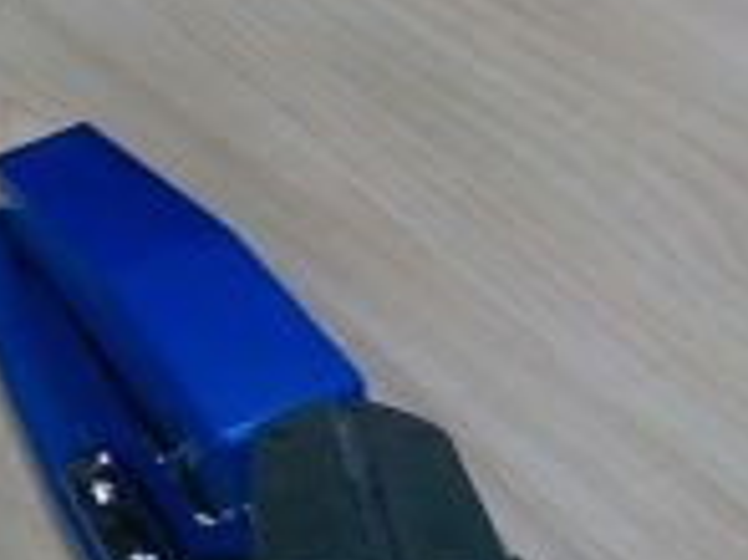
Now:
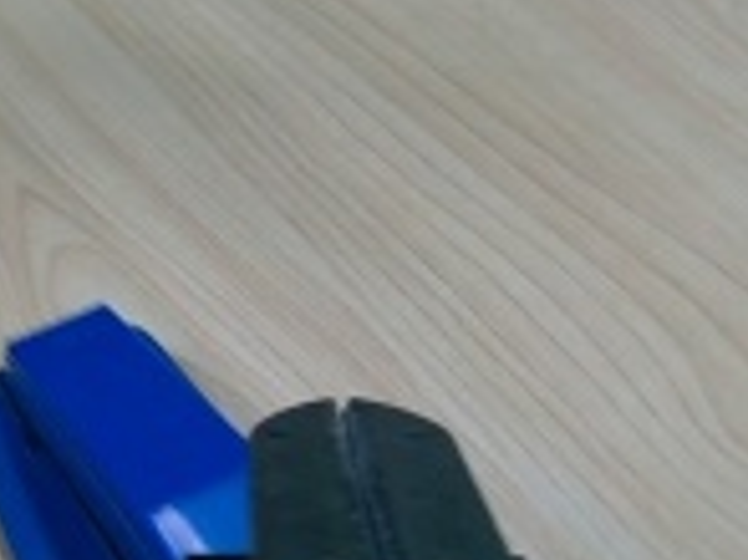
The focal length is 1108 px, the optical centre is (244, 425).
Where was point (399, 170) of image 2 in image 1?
[391, 54]
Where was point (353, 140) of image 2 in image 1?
[341, 29]
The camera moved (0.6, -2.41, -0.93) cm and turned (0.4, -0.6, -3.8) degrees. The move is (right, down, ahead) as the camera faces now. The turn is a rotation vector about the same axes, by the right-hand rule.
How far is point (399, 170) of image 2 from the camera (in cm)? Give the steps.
In image 1: (391, 54)
Lens distortion: small
Corrected for the turn = (391, 54) rotated by (-0.4, 0.6, 3.8) degrees = (426, 73)
Parallax in y = 73 - 170 = -97 px
Pixels from centre = 73 - 425 = -352 px
Depth = (focal length * move down - pixels from centre * move ahead) / parallax = (1108 * (-2.41) - (-352) * (-0.93)) / (-97) = (-2670.28 - 327.36) / (-97) = -2997.64 / (-97) = 30.9 cm
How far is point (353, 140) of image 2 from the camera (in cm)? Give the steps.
In image 1: (341, 29)
Lens distortion: small
Corrected for the turn = (341, 29) rotated by (-0.4, 0.6, 3.8) degrees = (378, 45)
Parallax in y = 45 - 140 = -95 px
Pixels from centre = 45 - 425 = -380 px
Depth = (focal length * move down - pixels from centre * move ahead) / parallax = (1108 * (-2.41) - (-380) * (-0.93)) / (-95) = (-2670.28 - 353.4) / (-95) = -3023.68 / (-95) = 31.8 cm
